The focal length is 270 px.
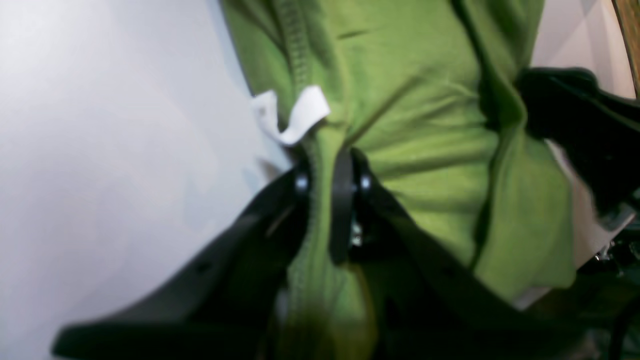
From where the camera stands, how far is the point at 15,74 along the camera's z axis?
0.231 ft

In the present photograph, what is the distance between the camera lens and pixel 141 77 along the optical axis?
0.088 meters

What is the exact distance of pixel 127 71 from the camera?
86mm

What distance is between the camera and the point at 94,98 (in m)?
0.083
